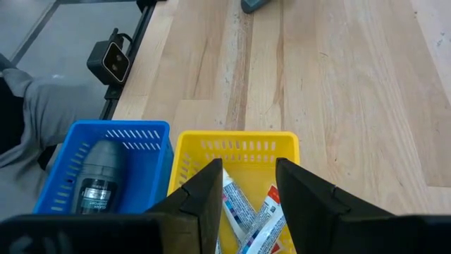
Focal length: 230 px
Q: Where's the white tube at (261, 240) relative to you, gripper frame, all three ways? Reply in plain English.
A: Estimate: 1.8 centimetres right, 9.9 centimetres down and 5.1 centimetres forward.
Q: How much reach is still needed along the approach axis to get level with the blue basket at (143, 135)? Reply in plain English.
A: 13.4 centimetres in the pointing direction.
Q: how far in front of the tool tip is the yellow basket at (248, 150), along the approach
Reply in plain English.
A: 11.3 centimetres in the pointing direction.
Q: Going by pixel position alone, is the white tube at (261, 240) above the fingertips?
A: No.
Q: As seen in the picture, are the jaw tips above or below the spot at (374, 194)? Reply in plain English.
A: In the picture, the jaw tips are above the spot at (374, 194).
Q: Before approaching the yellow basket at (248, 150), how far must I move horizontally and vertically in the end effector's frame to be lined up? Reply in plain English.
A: To center the yellow basket at (248, 150) on the tool axis, the gripper moves 1.1 centimetres right and 4.6 centimetres down.
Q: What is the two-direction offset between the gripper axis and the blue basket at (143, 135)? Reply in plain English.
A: To line the gripper up with the blue basket at (143, 135) in its own frame, it should move 10.1 centimetres left and 3.7 centimetres down.
